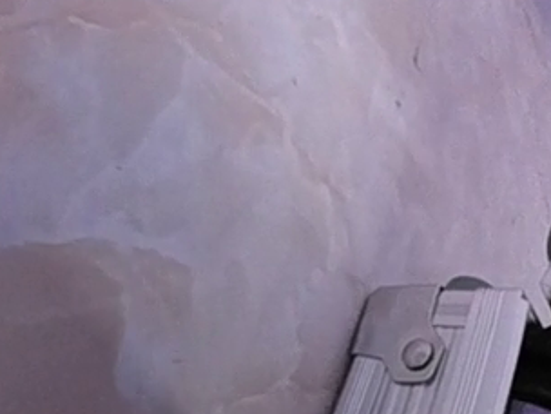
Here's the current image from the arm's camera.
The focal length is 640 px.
Of point column 263, row 298 and point column 367, row 37, the more distant from the viewpoint is point column 367, row 37.
In the real scene, point column 504, row 302 and point column 497, row 202 are separated by eighty-five millimetres, point to point.
The camera's distance to point column 26, row 327 comes out to seventy-two millimetres.
